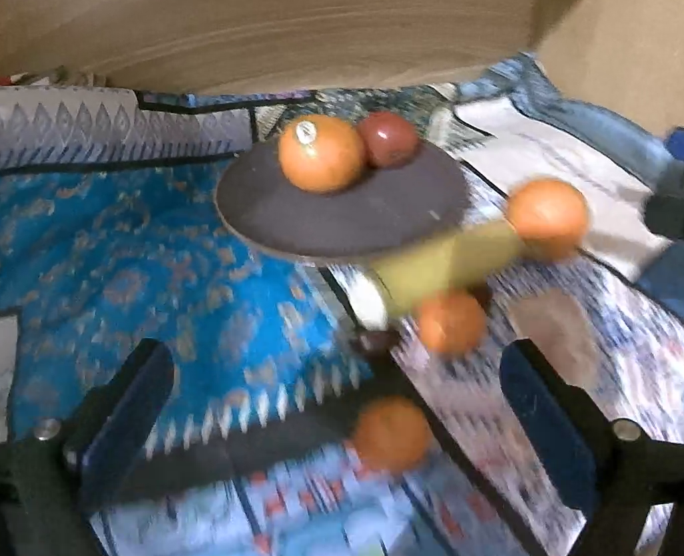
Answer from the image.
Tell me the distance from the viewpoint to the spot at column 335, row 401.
The spot at column 335, row 401 sits about 19.9 centimeters away.
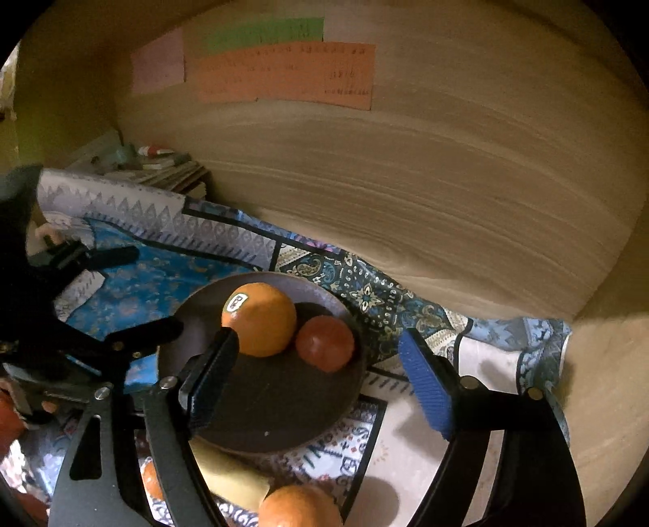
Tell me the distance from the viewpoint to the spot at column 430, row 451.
The spot at column 430, row 451 sits about 15.9 centimeters away.
